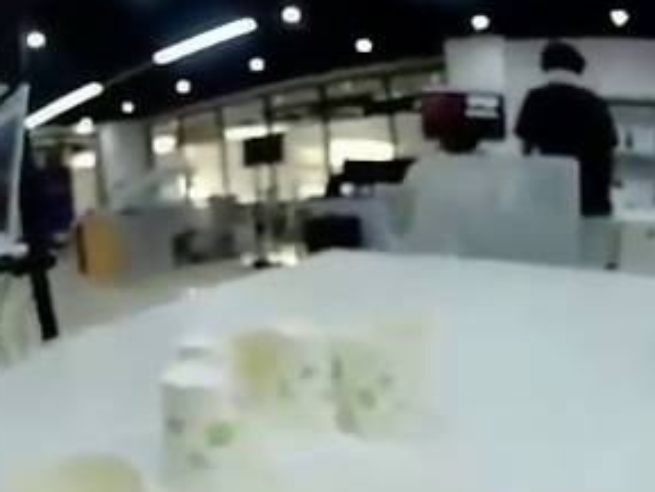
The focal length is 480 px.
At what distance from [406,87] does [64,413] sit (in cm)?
577.3

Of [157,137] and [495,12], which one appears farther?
[157,137]

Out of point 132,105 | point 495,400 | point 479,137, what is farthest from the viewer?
point 132,105

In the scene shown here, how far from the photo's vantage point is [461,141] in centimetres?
301.9

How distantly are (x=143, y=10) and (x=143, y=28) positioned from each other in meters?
0.428

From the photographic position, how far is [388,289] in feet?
2.893

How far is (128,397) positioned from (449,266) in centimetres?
82.2

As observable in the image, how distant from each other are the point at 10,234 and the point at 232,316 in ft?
1.193

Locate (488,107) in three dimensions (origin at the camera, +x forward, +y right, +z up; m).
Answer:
(3.004, 1.099, 0.933)

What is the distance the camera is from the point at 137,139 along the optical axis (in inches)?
207.83

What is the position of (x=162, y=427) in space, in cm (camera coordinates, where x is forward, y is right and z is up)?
(38.2, -14.3, -16.0)

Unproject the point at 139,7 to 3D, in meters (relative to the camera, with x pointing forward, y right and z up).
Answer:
(3.856, -1.615, 2.300)

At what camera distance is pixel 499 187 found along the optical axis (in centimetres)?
115.3

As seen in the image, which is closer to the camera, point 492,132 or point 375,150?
point 492,132

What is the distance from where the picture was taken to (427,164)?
1.261 m

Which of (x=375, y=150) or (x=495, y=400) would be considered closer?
(x=495, y=400)

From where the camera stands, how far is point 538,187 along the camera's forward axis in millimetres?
1100

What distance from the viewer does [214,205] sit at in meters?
5.479

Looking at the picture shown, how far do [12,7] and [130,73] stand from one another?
5209 millimetres

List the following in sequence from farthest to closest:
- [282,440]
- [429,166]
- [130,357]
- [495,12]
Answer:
1. [495,12]
2. [429,166]
3. [130,357]
4. [282,440]

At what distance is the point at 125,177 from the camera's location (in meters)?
5.230

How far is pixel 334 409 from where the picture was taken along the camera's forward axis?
0.382 metres

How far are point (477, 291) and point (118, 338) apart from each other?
24.33 inches
